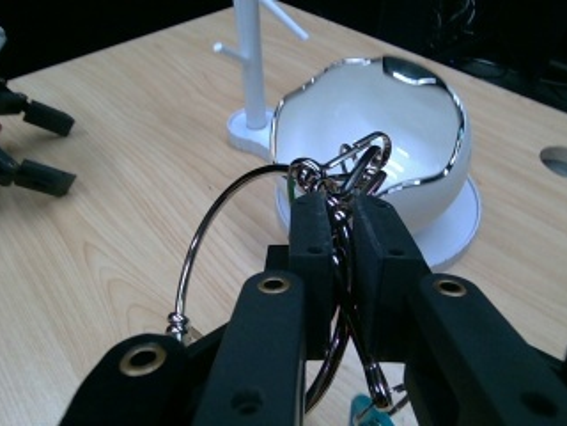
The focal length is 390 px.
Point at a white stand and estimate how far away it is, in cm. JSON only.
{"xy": [248, 121], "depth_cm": 37.6}
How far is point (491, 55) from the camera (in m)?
1.850
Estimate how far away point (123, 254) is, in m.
0.293
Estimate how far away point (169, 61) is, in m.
0.507
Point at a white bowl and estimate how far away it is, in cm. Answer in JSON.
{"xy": [381, 94], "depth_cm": 29.3}
